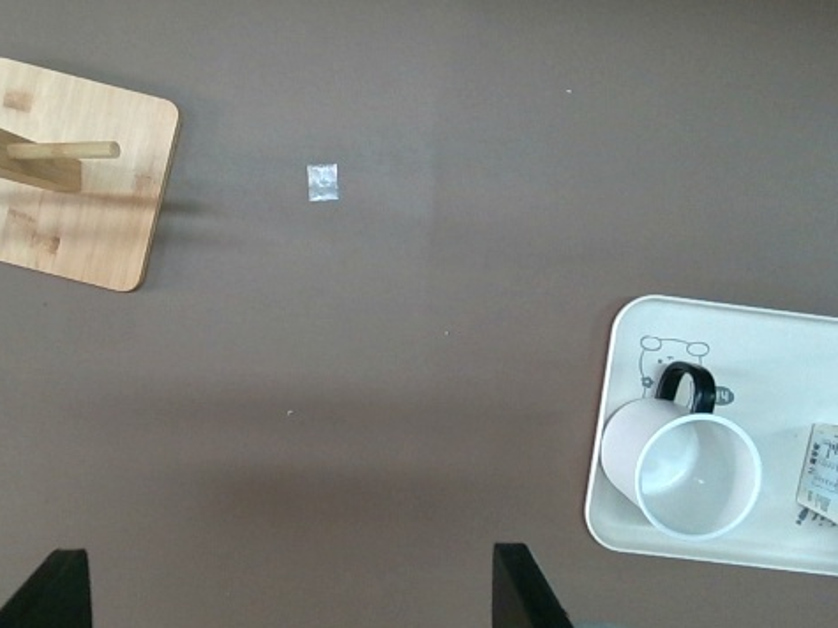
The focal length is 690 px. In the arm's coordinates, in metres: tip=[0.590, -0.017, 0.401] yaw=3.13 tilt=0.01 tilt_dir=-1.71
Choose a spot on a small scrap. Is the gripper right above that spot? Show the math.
Small scrap: pixel (325, 182)
Spot straight below the gripper: (326, 342)
Offset right in the image ≈ 0.001 m
Offset up in the image ≈ 0.132 m
Image right, in the arm's axes = (cos(yaw), sin(yaw)) = (cos(3.13), sin(3.13)) = (-1.000, 0.012)
Image up, in the arm's axes = (-sin(yaw), cos(yaw)) = (-0.012, -1.000)
Move = offset right × image right + offset up × image up = 0.001 × (-1.000, 0.012) + 0.132 × (-0.012, -1.000) = (-0.003, -0.132) m
Goal = tip + move = (0.590, -0.017) + (-0.003, -0.132) = (0.587, -0.149) m
Distance to move = √((-0.003)² + (-0.132)²) = 0.132 m
Lined up (within 0.02 m)? 0.132 ≥ 0.02, so no
